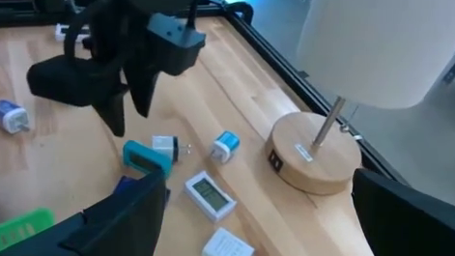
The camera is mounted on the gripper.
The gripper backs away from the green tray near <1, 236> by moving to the right.
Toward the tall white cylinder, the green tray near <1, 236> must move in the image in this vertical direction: up.
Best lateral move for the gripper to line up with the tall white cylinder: right.
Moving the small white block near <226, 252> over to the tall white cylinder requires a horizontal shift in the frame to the right.
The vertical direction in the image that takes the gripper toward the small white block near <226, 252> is down.
